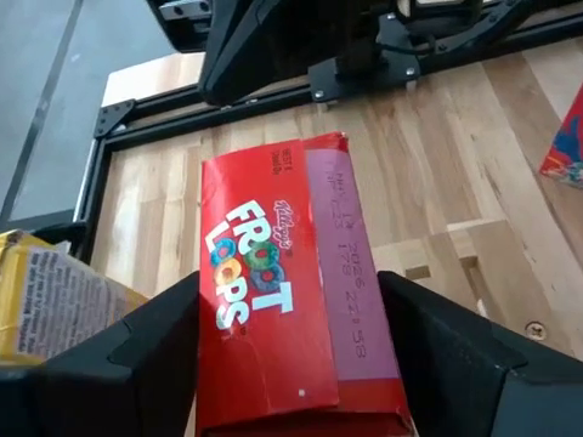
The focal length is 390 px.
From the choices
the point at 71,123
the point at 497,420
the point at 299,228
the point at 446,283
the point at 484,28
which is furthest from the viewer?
the point at 71,123

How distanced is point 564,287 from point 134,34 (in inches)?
100.30

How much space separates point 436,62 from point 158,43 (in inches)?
83.27

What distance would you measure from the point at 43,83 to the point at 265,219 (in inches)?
110.13

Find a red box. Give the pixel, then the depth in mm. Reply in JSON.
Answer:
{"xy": [290, 291], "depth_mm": 83}

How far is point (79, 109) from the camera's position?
206.0 cm

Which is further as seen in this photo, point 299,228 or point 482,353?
point 299,228

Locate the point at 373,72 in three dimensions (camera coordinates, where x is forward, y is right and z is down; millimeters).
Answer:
(476, 96, -174)

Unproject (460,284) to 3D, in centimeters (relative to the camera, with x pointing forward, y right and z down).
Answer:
(36.0, 15.0, 5.9)

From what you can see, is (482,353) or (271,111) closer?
(482,353)

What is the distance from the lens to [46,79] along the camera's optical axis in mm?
2298

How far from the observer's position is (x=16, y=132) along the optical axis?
6.930 ft

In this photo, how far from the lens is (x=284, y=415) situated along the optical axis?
72mm

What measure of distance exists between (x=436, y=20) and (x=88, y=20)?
2989mm

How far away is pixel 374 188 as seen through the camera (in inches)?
16.86

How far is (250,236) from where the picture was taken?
9.1 centimetres

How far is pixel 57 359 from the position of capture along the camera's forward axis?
5.5 cm

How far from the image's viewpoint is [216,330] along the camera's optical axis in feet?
0.267
